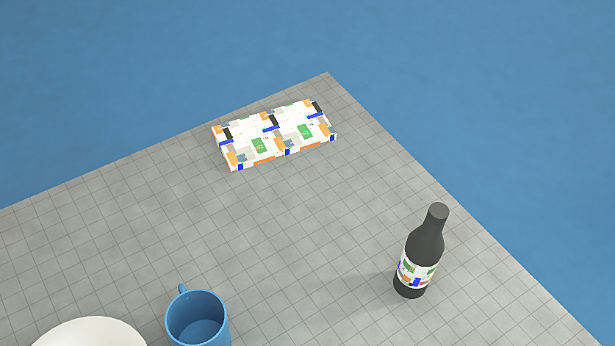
How far is the bottle at (x=422, y=253) located from the box at (x=272, y=134) in m? A rough figure will do.
0.45

Checking: how far is the bottle at (x=422, y=253) from my camera right now in m? A rough figure will do.
0.86

How far off is the mug at (x=198, y=323) from whoever took this picture in m? A rough figure will do.
0.93

